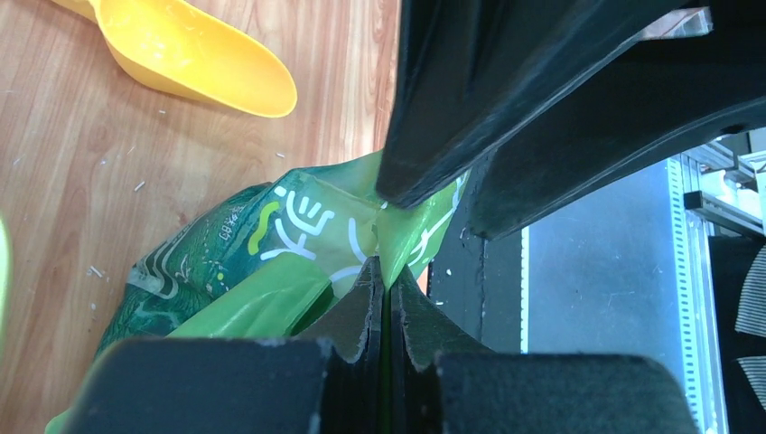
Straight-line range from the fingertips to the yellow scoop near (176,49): 0.220m.
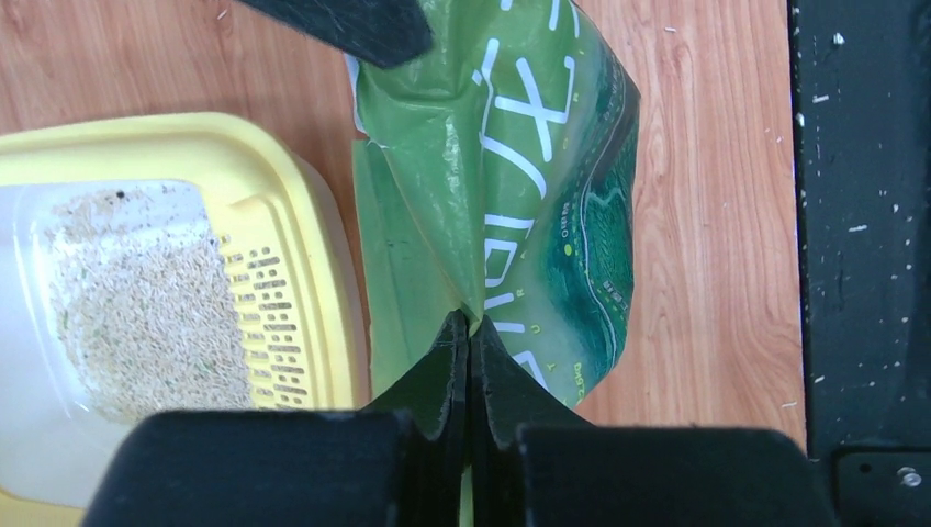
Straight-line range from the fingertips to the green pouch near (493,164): 0.050m.
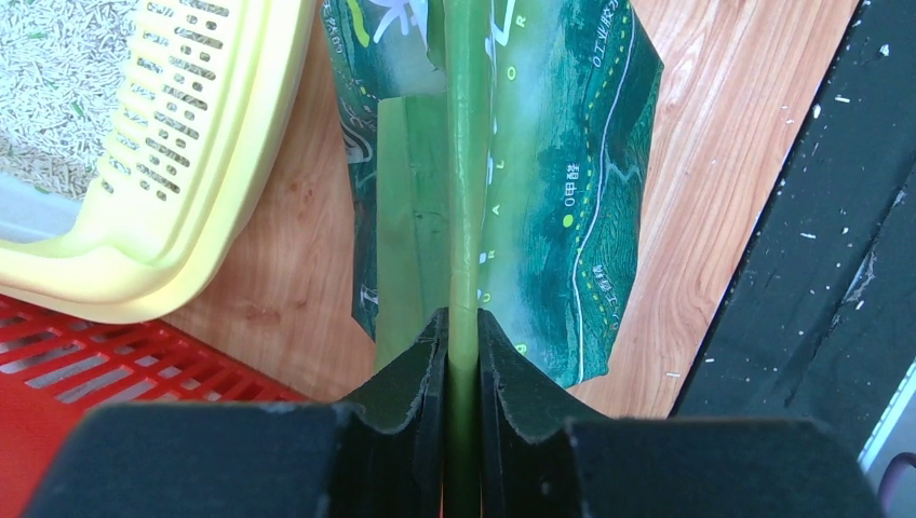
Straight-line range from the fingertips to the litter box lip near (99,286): 0.181m.
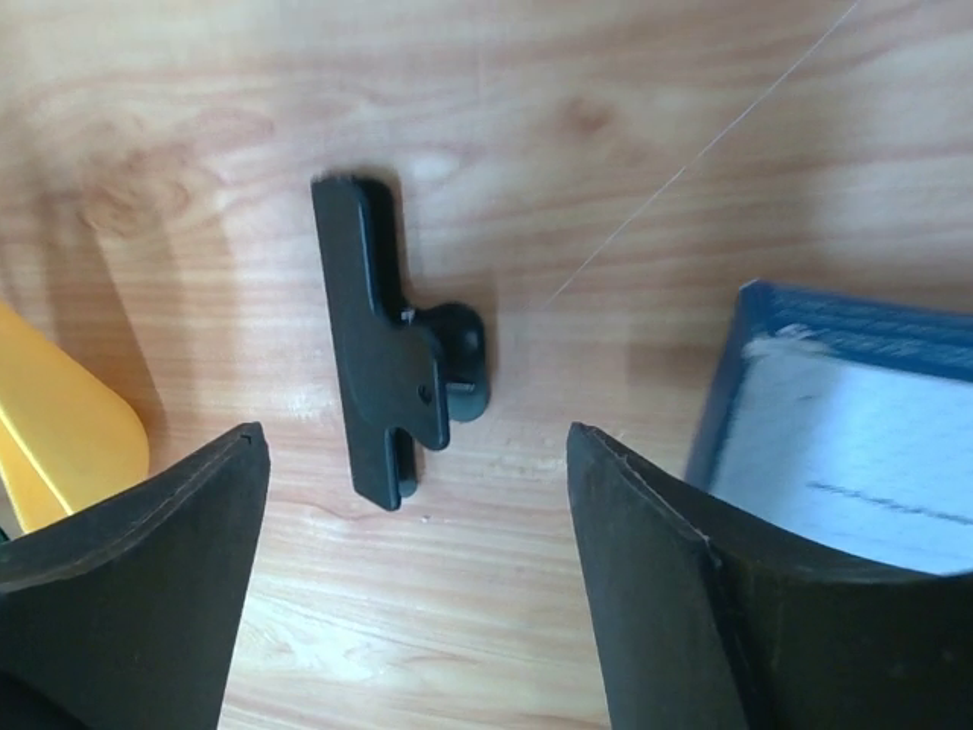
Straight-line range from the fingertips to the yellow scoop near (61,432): 0.107m.
